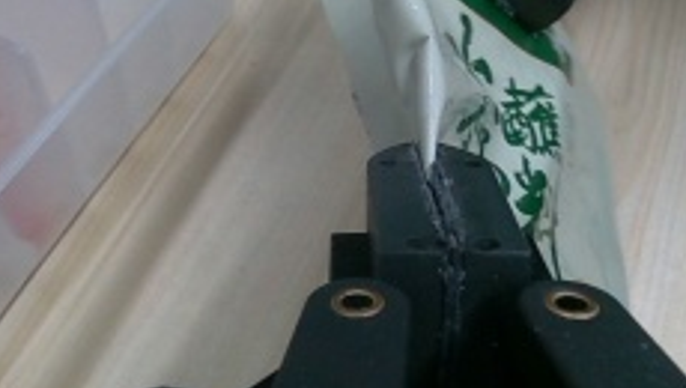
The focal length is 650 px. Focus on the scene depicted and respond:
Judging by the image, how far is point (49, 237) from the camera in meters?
0.18

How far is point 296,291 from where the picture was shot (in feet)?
0.64

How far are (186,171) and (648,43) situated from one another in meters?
0.20

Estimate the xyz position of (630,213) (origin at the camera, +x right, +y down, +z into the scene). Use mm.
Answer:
(99, 7, 218)

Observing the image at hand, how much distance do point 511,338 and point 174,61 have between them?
170mm

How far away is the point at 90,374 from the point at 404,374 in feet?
0.46

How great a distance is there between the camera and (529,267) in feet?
0.26

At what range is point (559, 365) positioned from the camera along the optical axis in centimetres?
6.4

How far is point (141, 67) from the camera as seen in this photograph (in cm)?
19.0

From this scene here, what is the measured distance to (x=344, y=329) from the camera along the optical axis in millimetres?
68

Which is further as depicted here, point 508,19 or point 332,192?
point 332,192

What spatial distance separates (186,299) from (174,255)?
15 mm

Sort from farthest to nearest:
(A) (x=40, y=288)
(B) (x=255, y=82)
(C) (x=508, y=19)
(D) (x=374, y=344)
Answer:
(B) (x=255, y=82) > (A) (x=40, y=288) > (C) (x=508, y=19) > (D) (x=374, y=344)

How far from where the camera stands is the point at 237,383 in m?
0.18

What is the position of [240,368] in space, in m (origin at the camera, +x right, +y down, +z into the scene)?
(-0.028, 0.047, 0.181)

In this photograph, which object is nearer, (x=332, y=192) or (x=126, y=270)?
(x=126, y=270)

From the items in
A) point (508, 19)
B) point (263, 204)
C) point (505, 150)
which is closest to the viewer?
point (505, 150)

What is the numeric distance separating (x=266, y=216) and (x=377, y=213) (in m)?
0.12

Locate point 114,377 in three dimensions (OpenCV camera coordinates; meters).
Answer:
(-0.060, 0.049, 0.177)

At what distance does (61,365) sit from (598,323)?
152 mm

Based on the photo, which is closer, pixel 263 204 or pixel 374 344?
pixel 374 344

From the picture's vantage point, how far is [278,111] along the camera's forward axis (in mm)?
230

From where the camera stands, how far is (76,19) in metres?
0.19
